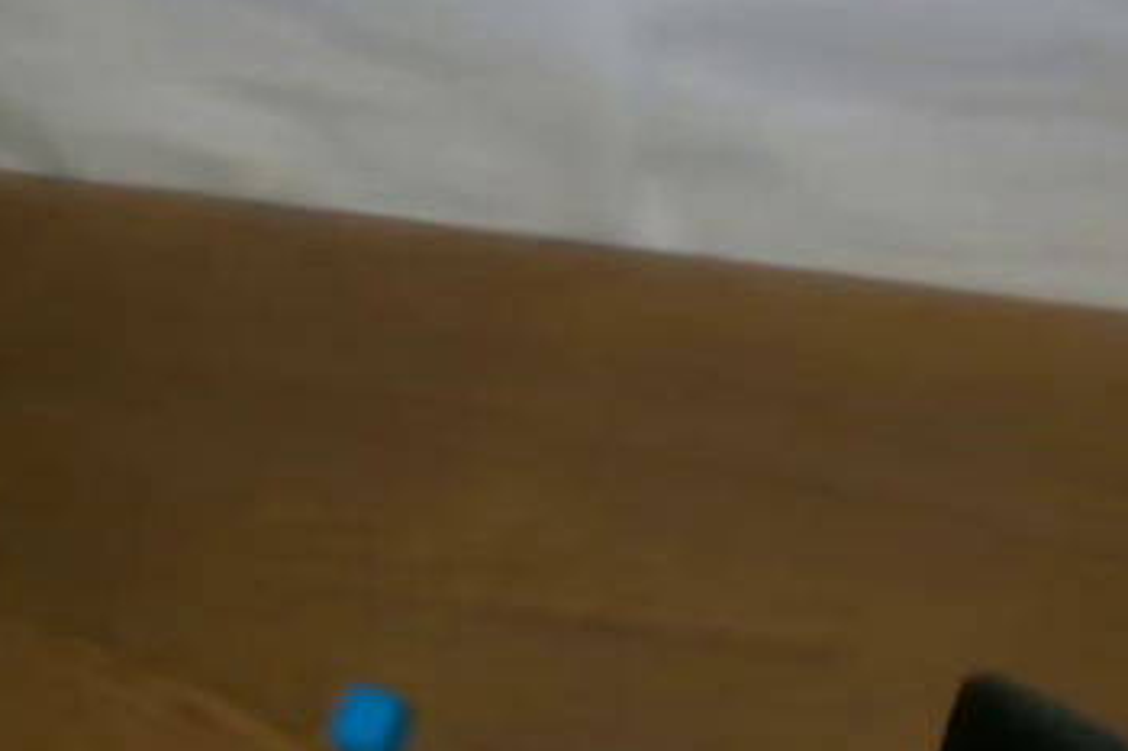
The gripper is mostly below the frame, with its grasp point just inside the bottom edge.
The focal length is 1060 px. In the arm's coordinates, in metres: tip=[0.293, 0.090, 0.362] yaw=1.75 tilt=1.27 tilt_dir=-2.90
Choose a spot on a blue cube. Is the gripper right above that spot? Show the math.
Blue cube: at (365, 726)
Spot straight below the gripper: below the picture
Offset right in the picture ≈ -0.102 m
Offset up in the picture ≈ 0.182 m
Picture right, in the arm's axes = (cos(yaw), sin(yaw)) = (cos(1.75), sin(1.75)) = (-0.178, 0.984)
Picture up, in the arm's axes = (-sin(yaw), cos(yaw)) = (-0.984, -0.178)
Move = offset right · picture right + offset up · picture up = -0.102 · (-0.178, 0.984) + 0.182 · (-0.984, -0.178) = (-0.161, -0.133) m
Goal = tip + move = (0.293, 0.090) + (-0.161, -0.133) = (0.132, -0.043) m
Distance to move = √((-0.161)² + (-0.133)²) = 0.209 m
Lined up (within 0.02 m)? 0.209 ≥ 0.02, so no
